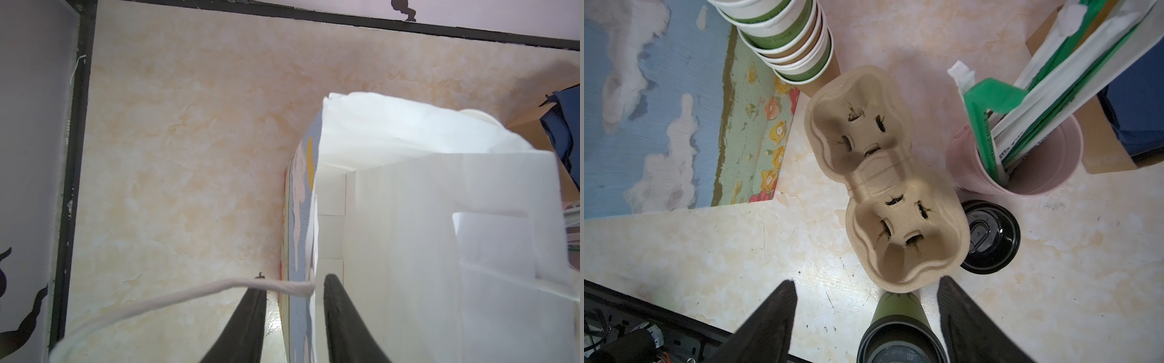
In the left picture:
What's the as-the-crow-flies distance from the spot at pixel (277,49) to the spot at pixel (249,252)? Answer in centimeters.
They're about 34.1 cm apart.
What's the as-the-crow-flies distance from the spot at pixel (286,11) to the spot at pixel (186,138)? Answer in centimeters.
They're about 29.4 cm apart.
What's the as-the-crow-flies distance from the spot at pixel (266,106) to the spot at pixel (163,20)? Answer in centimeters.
They're about 22.4 cm apart.
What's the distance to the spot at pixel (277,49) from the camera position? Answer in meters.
Estimated at 0.375 m.
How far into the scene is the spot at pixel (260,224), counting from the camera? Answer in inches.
Approximately 13.4 in.
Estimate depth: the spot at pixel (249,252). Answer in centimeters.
The spot at pixel (249,252) sits about 33.4 cm away.
